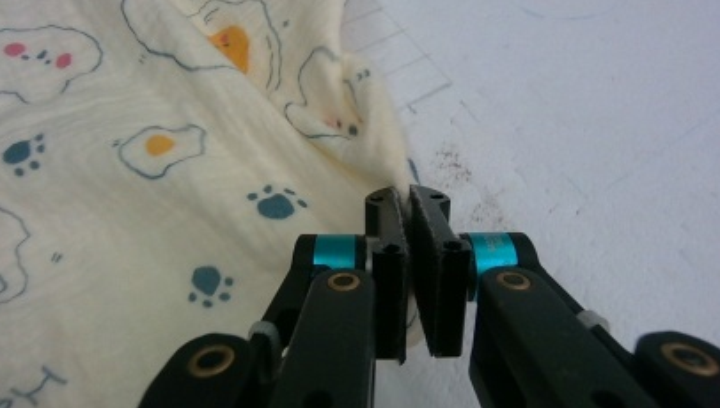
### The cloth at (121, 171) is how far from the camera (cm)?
Around 15.5 centimetres

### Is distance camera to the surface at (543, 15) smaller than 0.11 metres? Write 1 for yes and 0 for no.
0

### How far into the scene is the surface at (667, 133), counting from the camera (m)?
Around 0.162 metres

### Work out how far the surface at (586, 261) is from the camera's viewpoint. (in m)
Around 0.138 metres

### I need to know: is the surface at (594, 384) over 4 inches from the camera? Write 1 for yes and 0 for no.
0

